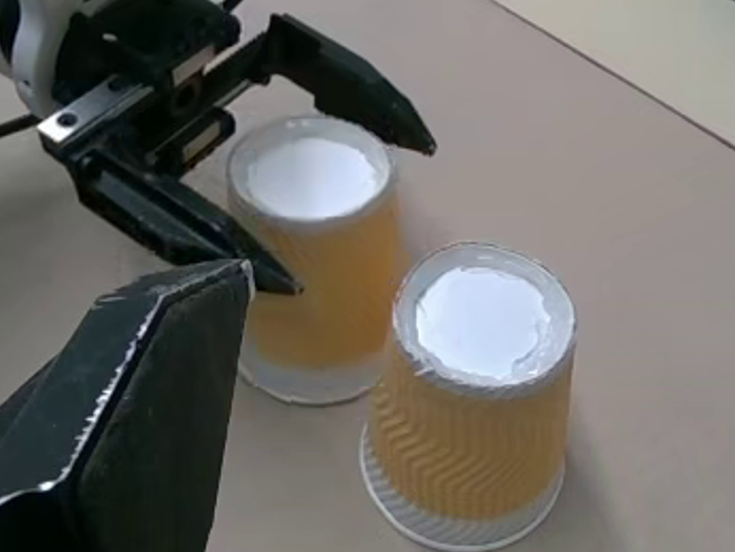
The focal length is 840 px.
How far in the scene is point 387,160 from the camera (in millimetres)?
281

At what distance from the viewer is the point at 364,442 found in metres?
0.302

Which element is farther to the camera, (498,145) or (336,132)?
(498,145)

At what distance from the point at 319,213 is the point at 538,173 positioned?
16.6 centimetres

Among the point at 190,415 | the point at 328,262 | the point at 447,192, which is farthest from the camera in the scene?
the point at 447,192

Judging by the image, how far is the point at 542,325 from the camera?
242 mm

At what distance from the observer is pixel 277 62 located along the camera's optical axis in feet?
1.071

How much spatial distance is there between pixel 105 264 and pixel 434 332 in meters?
0.168

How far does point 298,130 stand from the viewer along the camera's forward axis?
0.938ft

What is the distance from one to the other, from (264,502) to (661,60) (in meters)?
0.326

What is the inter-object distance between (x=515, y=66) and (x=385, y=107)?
159 mm

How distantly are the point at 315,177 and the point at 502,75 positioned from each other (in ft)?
0.680

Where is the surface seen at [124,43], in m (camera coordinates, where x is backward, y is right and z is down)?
(-0.273, -0.077, -0.074)

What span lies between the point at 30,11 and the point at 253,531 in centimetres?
18.0

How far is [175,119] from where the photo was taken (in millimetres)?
296

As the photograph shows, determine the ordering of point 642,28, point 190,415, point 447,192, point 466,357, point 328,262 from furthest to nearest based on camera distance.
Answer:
point 642,28, point 447,192, point 328,262, point 466,357, point 190,415

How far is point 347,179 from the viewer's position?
0.903 ft

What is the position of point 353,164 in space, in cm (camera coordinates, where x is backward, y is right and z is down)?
(-27.9, -0.4, -3.7)

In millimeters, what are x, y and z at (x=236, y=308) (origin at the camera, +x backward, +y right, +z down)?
(-99, -15, 4)

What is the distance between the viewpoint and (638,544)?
0.280 metres

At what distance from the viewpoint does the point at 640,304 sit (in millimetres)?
346

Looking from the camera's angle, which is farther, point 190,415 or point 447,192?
point 447,192

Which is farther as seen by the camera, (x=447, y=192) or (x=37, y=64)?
(x=447, y=192)
